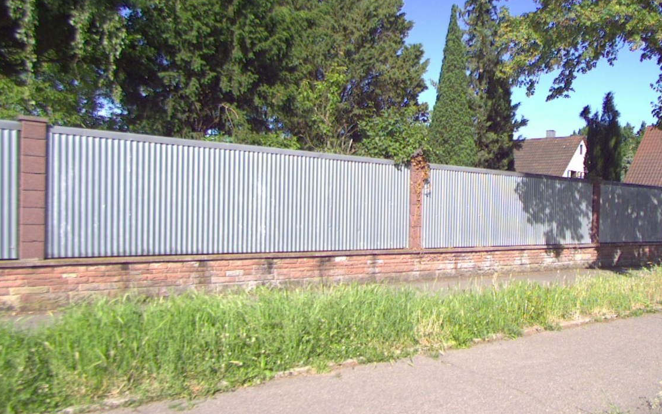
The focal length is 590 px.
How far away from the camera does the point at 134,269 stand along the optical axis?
8.18m

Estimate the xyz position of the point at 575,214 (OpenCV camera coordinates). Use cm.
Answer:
(599, 17, 1375)

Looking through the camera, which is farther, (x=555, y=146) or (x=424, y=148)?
(x=555, y=146)

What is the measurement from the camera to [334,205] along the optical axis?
9.91 m

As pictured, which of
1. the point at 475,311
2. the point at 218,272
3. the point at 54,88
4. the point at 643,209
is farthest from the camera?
the point at 54,88

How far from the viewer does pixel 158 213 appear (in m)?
8.38

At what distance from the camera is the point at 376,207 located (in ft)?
33.9

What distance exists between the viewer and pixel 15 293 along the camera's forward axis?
7438 mm

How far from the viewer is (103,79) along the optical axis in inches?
360

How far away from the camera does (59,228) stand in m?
7.76

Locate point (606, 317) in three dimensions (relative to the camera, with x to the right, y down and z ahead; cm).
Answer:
(366, 141, 736)

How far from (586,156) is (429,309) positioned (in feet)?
37.8

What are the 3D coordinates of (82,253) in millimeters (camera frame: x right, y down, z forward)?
(-3123, 578, 7883)

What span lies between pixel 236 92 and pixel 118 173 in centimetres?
331

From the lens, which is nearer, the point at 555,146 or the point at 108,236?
the point at 108,236

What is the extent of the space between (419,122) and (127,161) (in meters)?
5.49

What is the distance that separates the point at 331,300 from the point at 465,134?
708 cm

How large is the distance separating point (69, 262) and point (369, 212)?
472cm

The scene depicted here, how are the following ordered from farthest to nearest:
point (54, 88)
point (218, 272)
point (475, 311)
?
1. point (54, 88)
2. point (218, 272)
3. point (475, 311)

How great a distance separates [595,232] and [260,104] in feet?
29.3

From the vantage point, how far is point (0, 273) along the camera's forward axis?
7366 mm

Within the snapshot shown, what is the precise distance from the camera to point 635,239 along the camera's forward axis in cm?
1535
